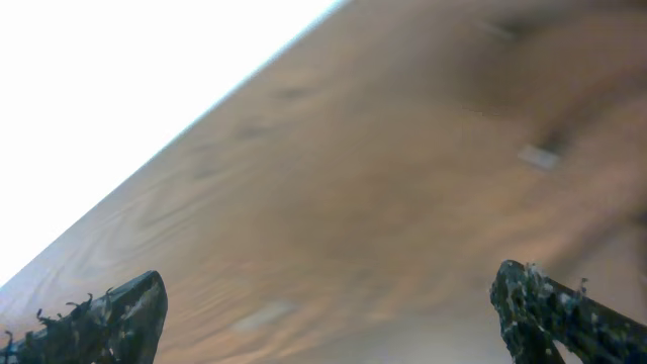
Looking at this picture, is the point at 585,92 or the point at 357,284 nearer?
the point at 585,92

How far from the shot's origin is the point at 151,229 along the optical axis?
50.1cm

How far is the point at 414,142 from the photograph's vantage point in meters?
0.307

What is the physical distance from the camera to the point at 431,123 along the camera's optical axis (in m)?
0.302

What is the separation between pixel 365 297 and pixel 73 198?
21.69 inches

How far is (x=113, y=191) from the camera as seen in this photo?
584 millimetres

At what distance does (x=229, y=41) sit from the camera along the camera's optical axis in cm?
40.7

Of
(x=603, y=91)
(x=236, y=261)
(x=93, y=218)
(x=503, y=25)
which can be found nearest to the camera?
(x=603, y=91)

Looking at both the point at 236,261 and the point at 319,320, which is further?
the point at 236,261

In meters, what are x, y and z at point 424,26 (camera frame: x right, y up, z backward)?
(0.104, 0.154, -0.327)

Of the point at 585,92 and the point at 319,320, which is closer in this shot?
the point at 585,92

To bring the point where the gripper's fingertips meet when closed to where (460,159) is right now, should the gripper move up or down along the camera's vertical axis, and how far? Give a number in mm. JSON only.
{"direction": "up", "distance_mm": 53}

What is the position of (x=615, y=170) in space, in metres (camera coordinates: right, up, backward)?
(0.203, 0.007, -0.224)

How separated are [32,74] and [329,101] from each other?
0.332 meters

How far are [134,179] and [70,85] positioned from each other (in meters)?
0.202

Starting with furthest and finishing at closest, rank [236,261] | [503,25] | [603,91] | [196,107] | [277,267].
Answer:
1. [196,107]
2. [236,261]
3. [277,267]
4. [503,25]
5. [603,91]

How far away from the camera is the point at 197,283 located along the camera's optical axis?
1.383ft

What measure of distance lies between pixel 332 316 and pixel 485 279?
142mm

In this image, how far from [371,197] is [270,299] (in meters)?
0.158

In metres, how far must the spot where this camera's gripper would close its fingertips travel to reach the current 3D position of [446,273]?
0.205

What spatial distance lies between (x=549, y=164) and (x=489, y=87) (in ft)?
0.266

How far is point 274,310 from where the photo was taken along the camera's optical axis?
0.350 m

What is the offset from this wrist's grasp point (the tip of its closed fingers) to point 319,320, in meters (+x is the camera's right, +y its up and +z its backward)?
(0.000, -0.101, -0.224)

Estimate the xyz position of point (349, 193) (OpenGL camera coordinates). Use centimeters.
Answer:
(2.9, -1.3, -33.2)

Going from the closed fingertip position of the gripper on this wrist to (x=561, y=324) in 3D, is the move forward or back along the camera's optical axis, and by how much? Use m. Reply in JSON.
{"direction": "back", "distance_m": 0.026}

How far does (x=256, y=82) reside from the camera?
444mm

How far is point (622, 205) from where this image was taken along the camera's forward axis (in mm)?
218
